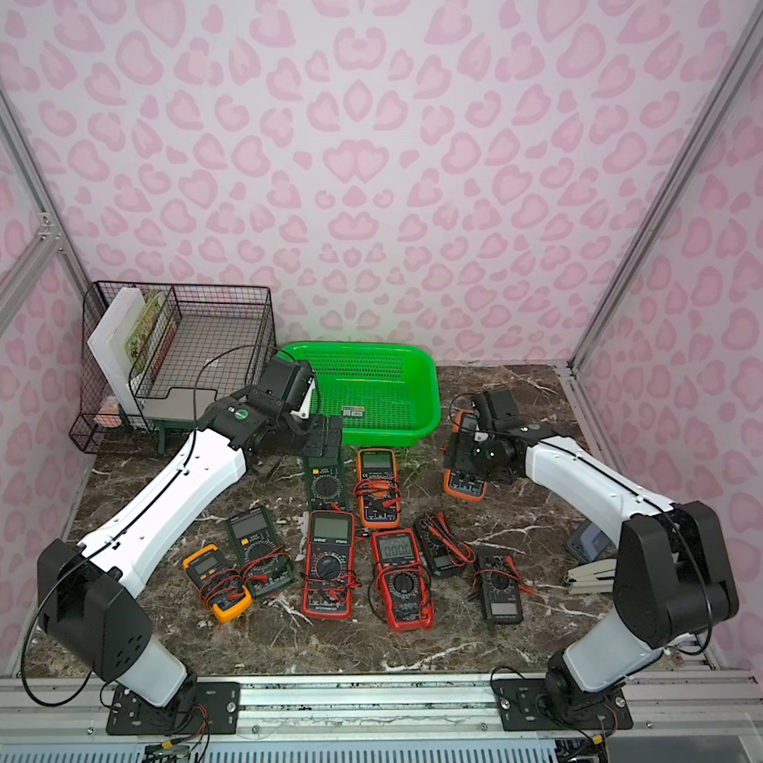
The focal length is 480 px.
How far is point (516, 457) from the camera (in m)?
0.67
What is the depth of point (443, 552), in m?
0.88
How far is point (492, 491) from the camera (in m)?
1.00
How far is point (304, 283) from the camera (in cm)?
109.2
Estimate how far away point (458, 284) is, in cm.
109.2
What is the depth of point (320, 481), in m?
0.99
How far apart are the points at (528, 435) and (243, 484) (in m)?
0.59
